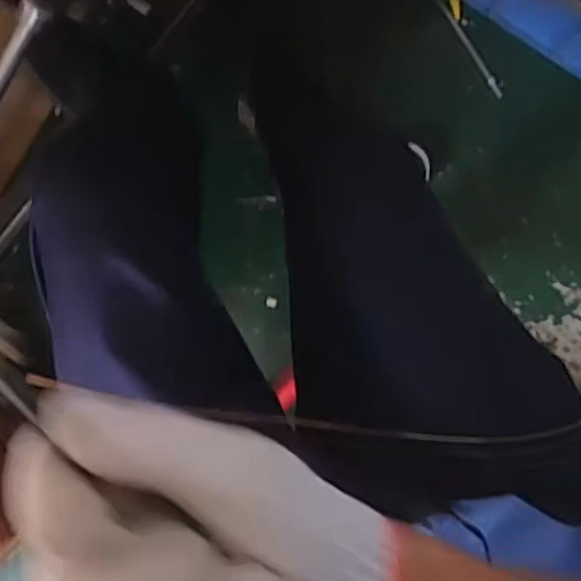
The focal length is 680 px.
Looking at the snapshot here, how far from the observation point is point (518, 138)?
1.025 metres

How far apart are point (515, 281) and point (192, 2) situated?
63.1 cm

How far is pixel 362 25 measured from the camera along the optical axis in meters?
0.999

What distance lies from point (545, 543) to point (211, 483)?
0.287 meters

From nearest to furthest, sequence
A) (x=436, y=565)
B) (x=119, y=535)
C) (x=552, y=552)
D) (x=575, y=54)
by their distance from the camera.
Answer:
1. (x=119, y=535)
2. (x=436, y=565)
3. (x=552, y=552)
4. (x=575, y=54)

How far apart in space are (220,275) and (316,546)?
0.859 metres

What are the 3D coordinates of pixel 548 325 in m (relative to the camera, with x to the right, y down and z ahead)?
(0.384, 0.050, 1.048)

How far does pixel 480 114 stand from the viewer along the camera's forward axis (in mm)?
1029

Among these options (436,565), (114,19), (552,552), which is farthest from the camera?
(114,19)

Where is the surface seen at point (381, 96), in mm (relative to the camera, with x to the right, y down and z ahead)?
(138, -296, 1026)

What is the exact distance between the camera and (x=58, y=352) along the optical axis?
493 mm

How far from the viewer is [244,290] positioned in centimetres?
108.8

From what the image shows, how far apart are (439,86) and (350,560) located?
904 millimetres

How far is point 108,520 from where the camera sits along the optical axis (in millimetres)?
212

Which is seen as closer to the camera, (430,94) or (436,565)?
(436,565)

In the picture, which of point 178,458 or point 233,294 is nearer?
point 178,458

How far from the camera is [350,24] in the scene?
3.311ft

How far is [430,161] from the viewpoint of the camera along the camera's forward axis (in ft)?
3.376

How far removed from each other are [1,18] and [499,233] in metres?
0.770

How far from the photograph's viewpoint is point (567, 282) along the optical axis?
1.041m

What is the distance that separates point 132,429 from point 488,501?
0.313m

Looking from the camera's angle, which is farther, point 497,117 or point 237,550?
point 497,117

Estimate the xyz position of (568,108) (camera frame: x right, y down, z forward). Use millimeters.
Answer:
(402, -265, 997)
